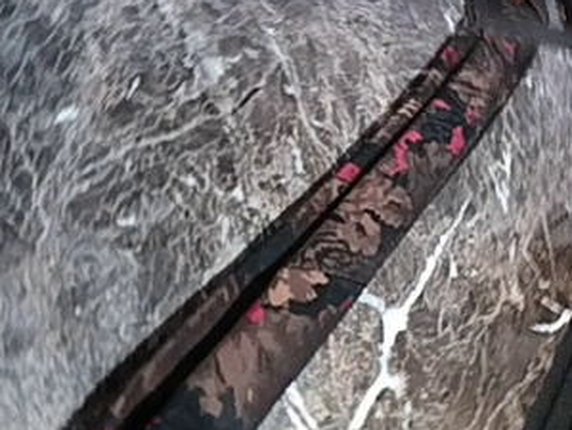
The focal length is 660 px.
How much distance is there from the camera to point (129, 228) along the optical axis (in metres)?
0.211

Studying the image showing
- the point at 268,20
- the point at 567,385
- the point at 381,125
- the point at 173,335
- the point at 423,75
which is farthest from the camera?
the point at 567,385

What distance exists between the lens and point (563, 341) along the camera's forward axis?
1.278 ft

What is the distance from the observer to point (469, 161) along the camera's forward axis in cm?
36.2

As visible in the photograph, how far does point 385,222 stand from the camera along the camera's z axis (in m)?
0.275

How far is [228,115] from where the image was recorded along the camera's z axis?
9.94 inches

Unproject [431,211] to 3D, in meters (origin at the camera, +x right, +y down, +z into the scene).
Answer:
(0.073, -0.002, 0.325)

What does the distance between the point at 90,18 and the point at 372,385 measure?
182 millimetres

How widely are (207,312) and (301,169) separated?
0.079 meters

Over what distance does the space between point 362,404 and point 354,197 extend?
0.276 feet

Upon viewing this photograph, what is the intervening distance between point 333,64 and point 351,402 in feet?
0.501

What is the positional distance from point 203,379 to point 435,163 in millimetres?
171

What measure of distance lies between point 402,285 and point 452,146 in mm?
83

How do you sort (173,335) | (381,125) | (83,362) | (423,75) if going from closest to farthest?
(83,362)
(173,335)
(381,125)
(423,75)

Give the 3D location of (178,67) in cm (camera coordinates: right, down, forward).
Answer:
(-4.0, -5.6, 24.3)

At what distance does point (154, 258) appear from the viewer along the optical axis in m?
0.214

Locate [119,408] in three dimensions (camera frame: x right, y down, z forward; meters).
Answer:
(-0.050, 0.060, 0.192)

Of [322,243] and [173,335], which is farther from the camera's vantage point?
[322,243]

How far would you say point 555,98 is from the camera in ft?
1.570

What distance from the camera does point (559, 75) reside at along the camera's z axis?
50.2 cm

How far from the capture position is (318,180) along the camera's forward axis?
0.904 ft

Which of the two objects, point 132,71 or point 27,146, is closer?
point 27,146
